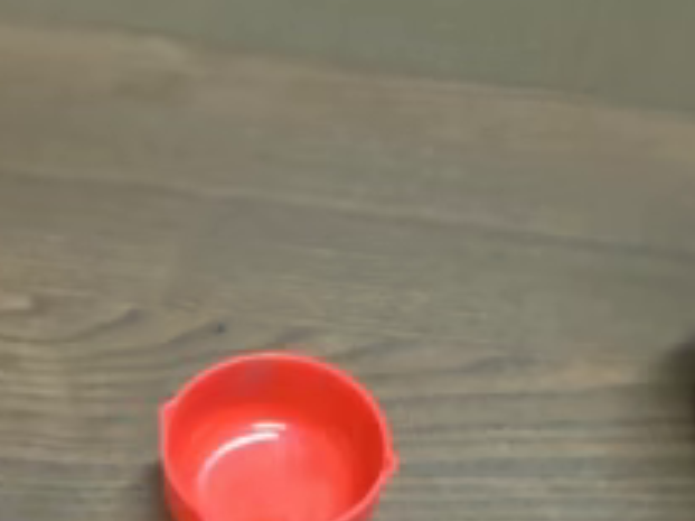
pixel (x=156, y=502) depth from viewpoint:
32.4 cm.
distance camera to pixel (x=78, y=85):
54.0 cm.
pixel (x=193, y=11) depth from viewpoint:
59.8 cm.
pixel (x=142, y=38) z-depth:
59.9 cm.
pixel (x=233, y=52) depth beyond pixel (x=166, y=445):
29.9 cm.
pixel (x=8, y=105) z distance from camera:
51.2 cm.
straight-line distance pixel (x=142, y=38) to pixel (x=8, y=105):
11.1 cm.
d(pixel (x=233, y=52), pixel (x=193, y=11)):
3.1 cm.
